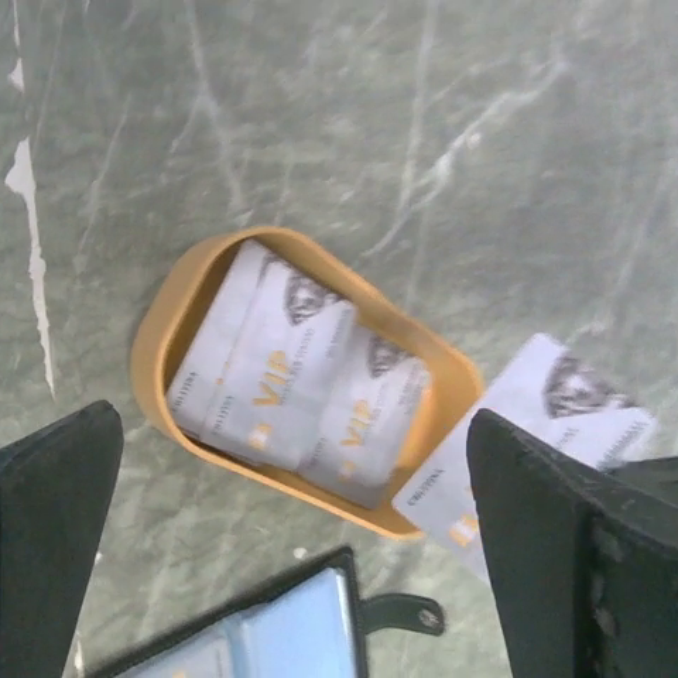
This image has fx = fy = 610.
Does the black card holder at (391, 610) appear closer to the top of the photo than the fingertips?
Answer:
No.
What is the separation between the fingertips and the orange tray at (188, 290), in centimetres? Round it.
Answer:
Roughly 10 centimetres.
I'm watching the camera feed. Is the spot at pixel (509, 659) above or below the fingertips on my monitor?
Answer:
The spot at pixel (509, 659) appears below the fingertips in the picture.
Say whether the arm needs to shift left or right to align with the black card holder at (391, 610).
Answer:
Pretty sure it's right.
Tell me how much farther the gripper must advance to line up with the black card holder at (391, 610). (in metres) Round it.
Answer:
0.03 metres along the approach axis.
